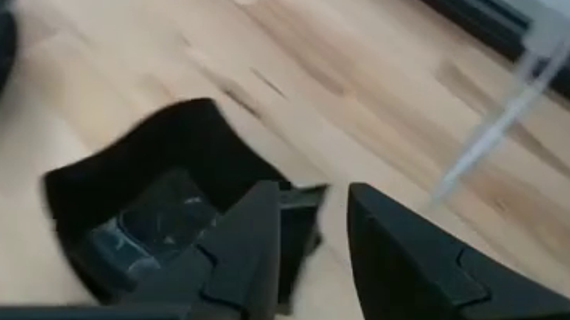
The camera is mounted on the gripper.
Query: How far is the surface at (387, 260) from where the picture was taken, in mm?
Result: Its depth is about 83 millimeters.
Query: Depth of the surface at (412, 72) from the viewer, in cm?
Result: The surface at (412, 72) sits about 31.1 centimeters away.
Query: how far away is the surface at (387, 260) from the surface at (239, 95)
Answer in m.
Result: Best guess: 0.216 meters.
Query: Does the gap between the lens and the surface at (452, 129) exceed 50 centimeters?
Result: No.
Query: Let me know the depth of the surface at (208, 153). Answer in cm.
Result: Depth: 24.9 centimeters.
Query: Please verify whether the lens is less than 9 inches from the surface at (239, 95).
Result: No.
